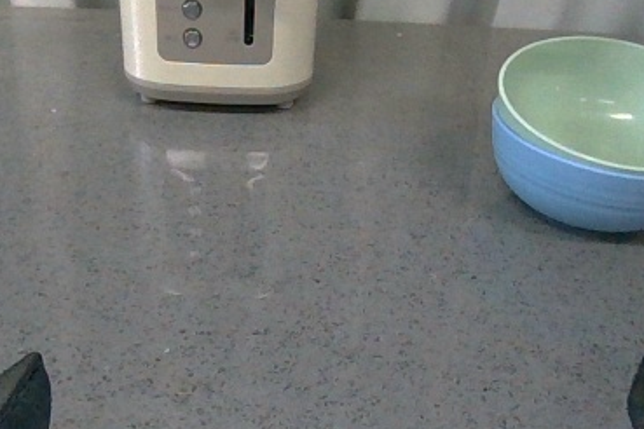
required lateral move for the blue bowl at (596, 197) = Right
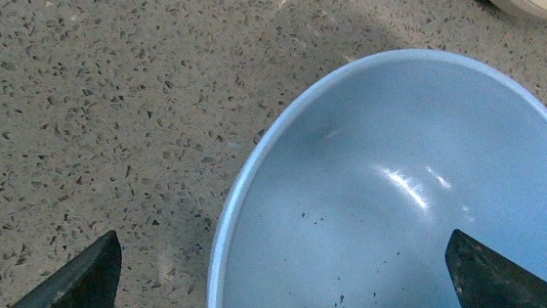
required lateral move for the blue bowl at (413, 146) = Right
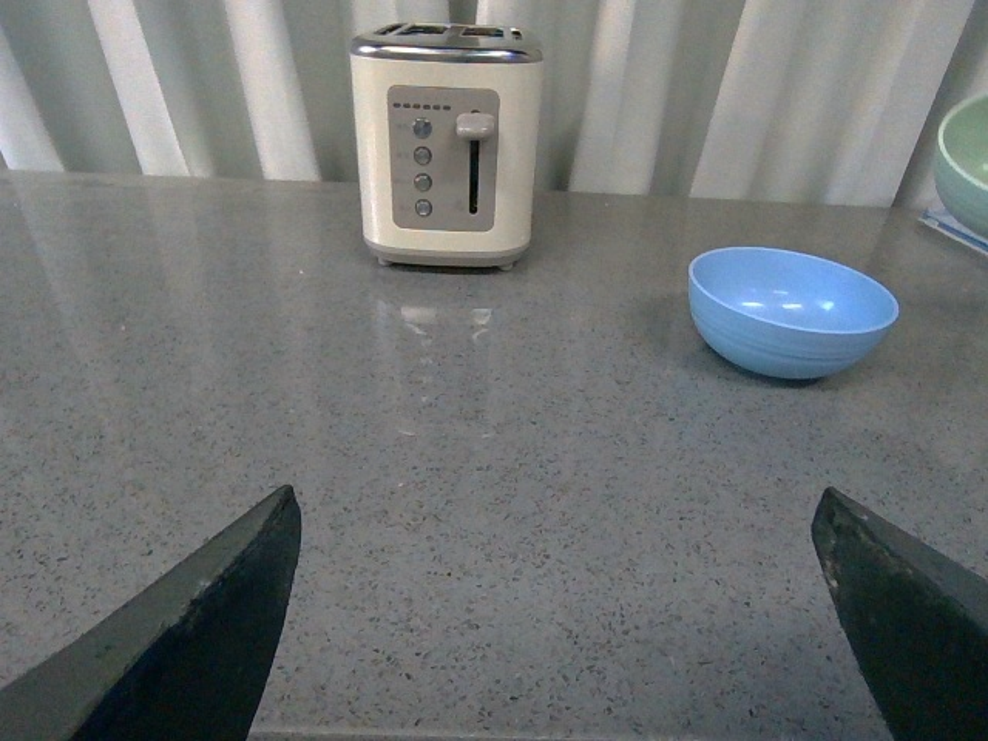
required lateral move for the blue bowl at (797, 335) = Right
